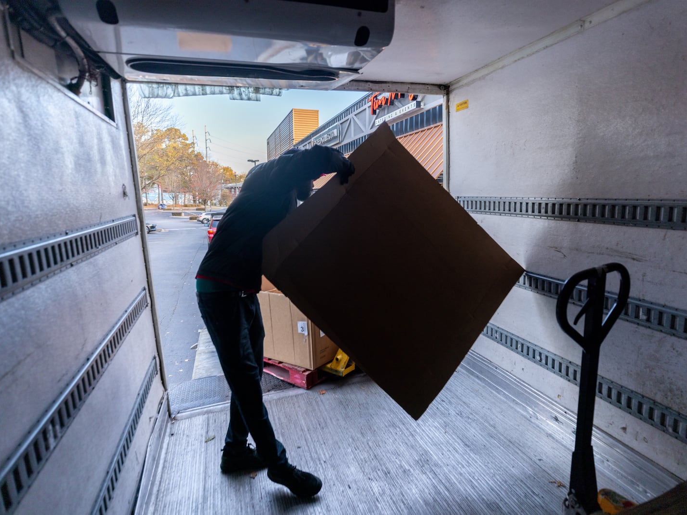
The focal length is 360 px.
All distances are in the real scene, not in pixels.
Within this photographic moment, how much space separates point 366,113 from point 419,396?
8.02 meters

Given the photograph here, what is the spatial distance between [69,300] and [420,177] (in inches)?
51.8

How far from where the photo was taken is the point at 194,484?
6.57ft

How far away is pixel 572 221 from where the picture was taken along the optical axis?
78.3 inches

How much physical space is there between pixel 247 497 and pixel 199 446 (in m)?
0.55

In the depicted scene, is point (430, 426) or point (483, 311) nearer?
point (483, 311)

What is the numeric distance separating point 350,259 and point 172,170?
25.9m

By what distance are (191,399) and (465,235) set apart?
2.53m

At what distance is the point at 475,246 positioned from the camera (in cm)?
142

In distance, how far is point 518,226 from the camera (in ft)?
7.90

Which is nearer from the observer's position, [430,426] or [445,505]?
[445,505]

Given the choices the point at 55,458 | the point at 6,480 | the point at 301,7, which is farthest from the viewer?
the point at 301,7

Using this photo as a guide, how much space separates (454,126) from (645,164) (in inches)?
64.6

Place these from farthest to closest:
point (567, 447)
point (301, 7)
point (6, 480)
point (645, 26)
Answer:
point (567, 447) → point (645, 26) → point (301, 7) → point (6, 480)

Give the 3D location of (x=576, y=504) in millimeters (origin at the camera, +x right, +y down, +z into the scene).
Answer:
(781, 825, 1180)

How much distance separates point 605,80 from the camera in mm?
1760

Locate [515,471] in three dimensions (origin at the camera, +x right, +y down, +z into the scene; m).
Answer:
(0.95, 1.18, 1.95)

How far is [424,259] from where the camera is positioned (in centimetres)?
131

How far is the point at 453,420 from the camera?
2.41 meters

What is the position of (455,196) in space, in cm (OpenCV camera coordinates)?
(97, -53, 309)

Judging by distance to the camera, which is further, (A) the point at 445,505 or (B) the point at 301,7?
(A) the point at 445,505

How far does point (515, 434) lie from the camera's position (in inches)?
87.6

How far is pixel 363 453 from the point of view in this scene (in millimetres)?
2165
